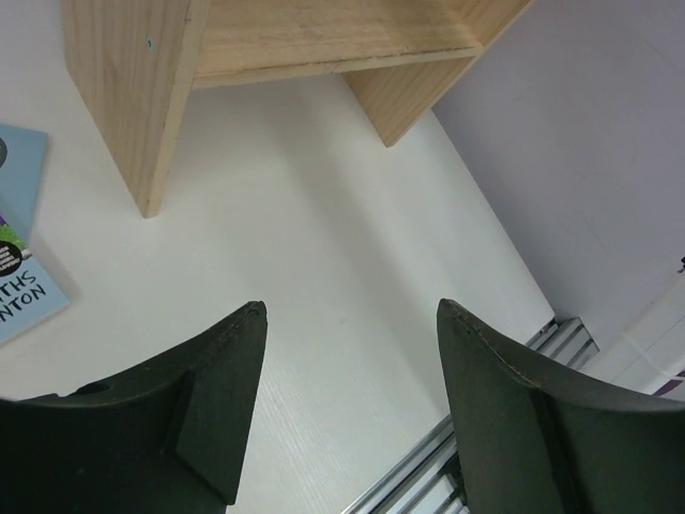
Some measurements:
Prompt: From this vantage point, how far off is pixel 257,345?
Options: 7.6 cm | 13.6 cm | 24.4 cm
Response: 13.6 cm

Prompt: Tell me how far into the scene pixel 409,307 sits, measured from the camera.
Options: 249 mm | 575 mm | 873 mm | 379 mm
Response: 575 mm

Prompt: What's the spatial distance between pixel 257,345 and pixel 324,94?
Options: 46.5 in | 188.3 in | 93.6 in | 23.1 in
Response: 23.1 in

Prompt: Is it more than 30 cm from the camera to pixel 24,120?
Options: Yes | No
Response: Yes

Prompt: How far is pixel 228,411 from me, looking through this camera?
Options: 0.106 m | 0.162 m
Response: 0.106 m

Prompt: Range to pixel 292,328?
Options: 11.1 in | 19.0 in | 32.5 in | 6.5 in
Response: 19.0 in

